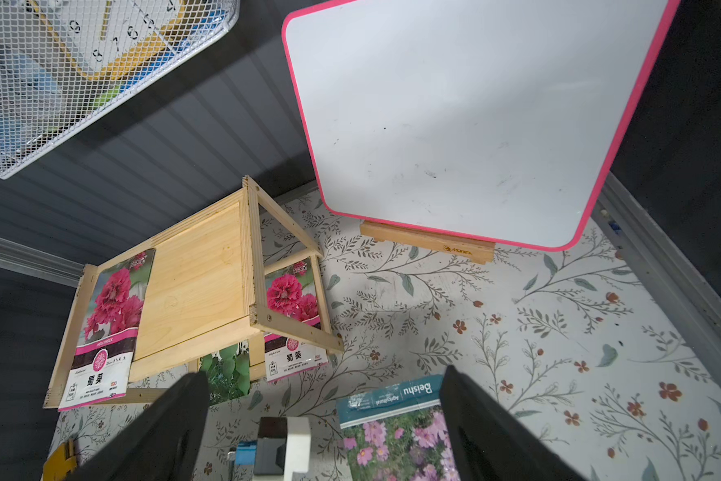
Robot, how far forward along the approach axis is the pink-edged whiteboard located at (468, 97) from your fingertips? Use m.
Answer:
0.262 metres
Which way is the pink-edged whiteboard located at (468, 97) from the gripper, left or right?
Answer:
right
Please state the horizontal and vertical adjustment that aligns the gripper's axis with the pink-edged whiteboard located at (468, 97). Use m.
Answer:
0.149 metres to the right; 0.076 metres up
